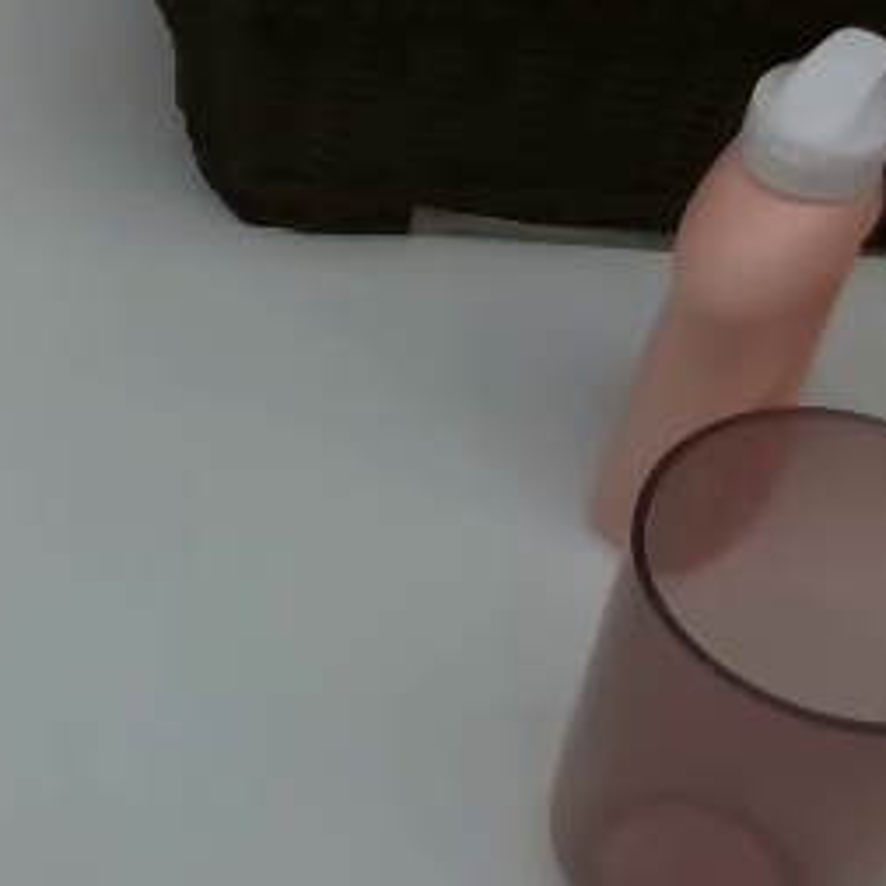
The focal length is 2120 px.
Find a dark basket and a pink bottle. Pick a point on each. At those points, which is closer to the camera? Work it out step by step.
Dark basket: at (653, 43), depth: about 46.4 cm
Pink bottle: at (758, 288), depth: about 41.0 cm
Comparison: 41.0 < 46.4
Closer to the camera: pink bottle
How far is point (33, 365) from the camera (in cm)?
49.7
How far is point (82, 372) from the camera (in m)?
0.50
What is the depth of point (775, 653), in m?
0.38
